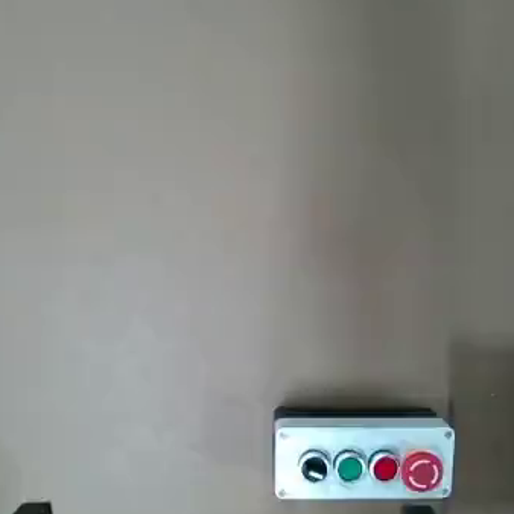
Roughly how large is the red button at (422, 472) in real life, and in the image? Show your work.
True size ≈ 3.7 cm
Opposite edges: (403, 472), (443, 472)
Apparent size = 443 − 403 = 40 px
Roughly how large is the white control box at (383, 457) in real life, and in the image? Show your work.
True size ≈ 16.9 cm
Opposite edges: (274, 457), (452, 457)
Apparent size = 452 − 274 = 178 px
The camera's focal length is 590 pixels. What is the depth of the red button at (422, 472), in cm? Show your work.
Distance = focal length × true size / apparent size = 590 × 3.7 / 40 = 54.6 cm
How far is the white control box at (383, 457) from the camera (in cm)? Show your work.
Distance = focal length × true size / apparent size = 590 × 16.9 / 178 = 56.0 cm
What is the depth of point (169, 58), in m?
0.567
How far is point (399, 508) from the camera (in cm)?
64.1
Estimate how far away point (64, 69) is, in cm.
56.8
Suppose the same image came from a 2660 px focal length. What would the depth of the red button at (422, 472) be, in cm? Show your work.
Distance = focal length × true size / apparent size = 2660 × 3.7 / 40 = 246.1 cm
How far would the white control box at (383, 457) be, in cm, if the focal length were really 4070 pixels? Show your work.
Distance = focal length × true size / apparent size = 4070 × 16.9 / 178 = 386.4 cm
